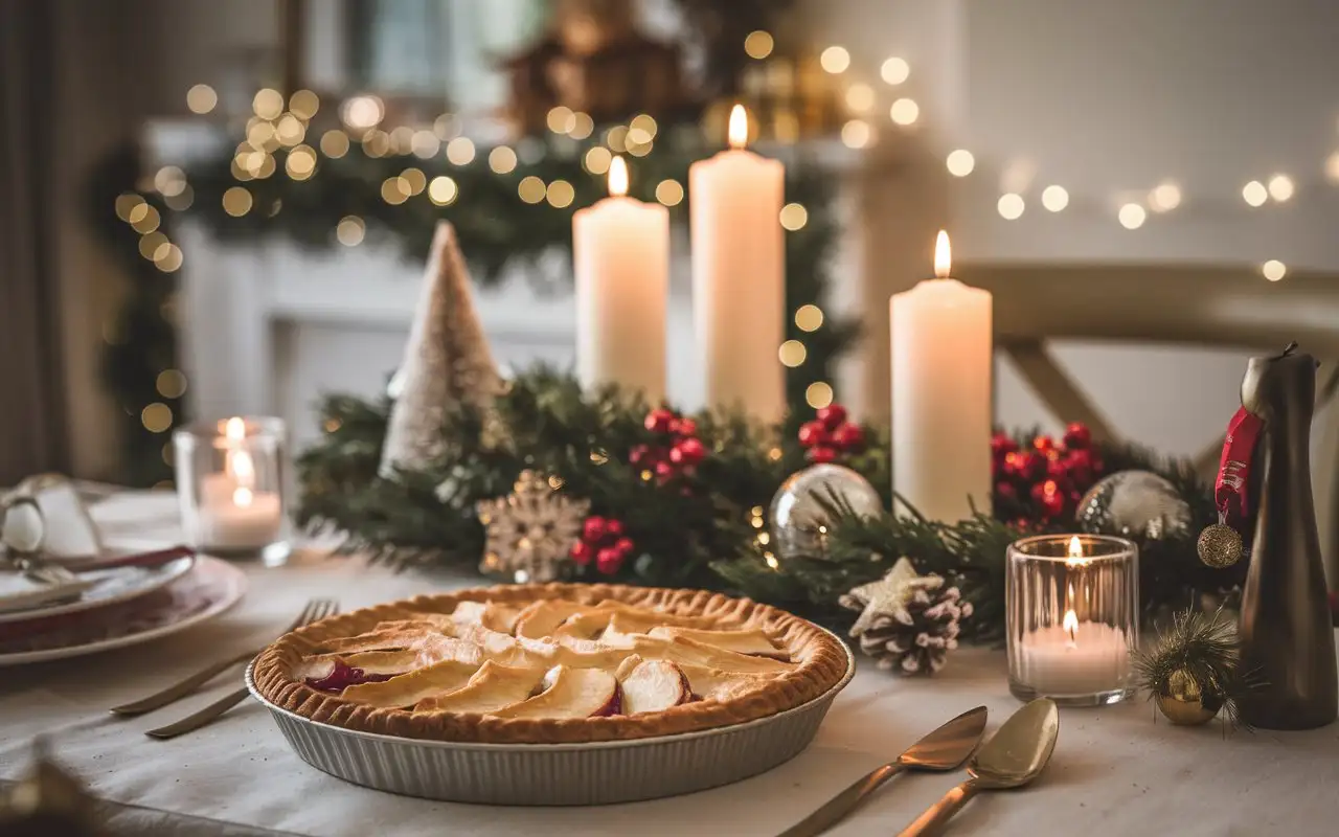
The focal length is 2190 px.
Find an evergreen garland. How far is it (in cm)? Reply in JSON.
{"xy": [687, 510], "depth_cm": 118.7}
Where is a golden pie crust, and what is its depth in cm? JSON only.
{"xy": [491, 728], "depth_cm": 85.7}
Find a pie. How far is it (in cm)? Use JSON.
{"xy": [552, 664], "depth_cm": 94.5}
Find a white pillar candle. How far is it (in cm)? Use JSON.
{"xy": [740, 276], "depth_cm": 128.4}
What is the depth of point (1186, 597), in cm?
110.3
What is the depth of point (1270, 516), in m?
0.949
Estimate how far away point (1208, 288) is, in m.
1.552
